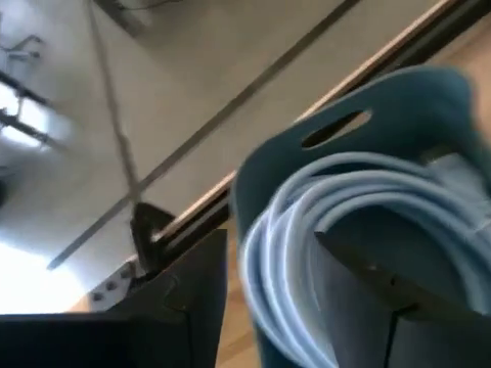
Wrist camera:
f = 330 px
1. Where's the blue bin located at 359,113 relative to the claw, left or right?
right
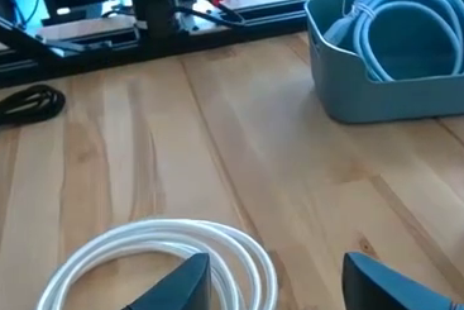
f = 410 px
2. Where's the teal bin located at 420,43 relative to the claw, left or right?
right
